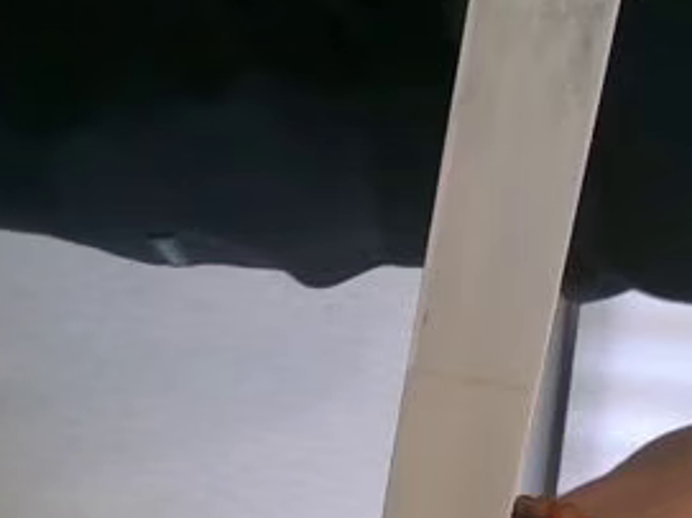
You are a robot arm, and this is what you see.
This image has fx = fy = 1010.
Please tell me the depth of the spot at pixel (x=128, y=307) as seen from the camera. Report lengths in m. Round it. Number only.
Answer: 1.34
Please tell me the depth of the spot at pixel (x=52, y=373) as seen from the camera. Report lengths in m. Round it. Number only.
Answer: 1.37
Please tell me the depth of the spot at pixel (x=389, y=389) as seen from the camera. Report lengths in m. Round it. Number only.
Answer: 1.32
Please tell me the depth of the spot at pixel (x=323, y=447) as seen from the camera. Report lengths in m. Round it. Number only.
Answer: 1.34
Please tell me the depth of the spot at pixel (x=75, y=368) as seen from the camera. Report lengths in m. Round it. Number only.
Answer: 1.36
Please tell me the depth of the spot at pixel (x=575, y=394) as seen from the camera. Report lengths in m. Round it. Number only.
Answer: 1.30
